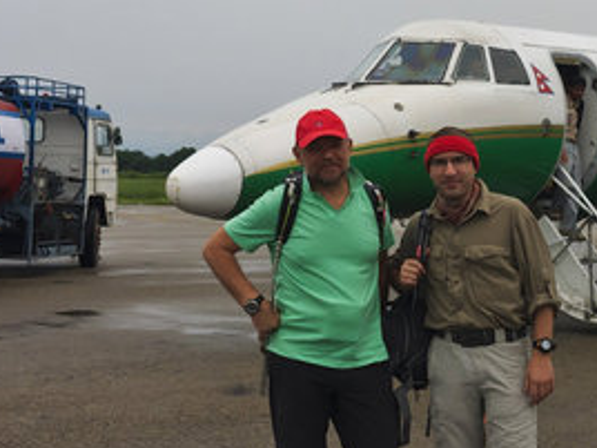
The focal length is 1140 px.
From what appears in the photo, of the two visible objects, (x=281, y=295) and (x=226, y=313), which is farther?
(x=226, y=313)

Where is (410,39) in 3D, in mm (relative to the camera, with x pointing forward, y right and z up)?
(12679, 1268, 2086)

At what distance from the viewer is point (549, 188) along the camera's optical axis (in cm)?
1368

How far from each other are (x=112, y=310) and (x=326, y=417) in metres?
11.3

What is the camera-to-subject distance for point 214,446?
25.0 ft

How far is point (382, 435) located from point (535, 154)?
864 centimetres

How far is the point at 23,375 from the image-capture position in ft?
34.6

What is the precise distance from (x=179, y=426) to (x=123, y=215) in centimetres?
4251

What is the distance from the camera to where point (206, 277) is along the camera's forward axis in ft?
67.4

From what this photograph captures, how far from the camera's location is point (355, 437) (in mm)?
4584

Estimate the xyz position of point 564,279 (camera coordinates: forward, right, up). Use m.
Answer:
(13.25, 3.15, -0.67)

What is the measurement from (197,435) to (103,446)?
0.63m

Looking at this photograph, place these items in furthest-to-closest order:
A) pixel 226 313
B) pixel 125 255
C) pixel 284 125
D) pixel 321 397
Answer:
pixel 125 255, pixel 226 313, pixel 284 125, pixel 321 397

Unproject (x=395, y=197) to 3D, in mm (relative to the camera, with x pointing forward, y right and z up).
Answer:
(11651, 1000, 274)

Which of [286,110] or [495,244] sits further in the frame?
[286,110]

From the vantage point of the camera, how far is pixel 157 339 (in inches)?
503

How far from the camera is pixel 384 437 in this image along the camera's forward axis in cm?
457

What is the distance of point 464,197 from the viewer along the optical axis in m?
4.65

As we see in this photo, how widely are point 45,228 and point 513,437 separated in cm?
1854

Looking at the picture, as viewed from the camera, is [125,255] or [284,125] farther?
[125,255]

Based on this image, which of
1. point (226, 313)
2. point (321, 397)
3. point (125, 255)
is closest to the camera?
point (321, 397)

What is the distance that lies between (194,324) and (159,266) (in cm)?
953

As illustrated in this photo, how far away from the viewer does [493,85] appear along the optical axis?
1241cm
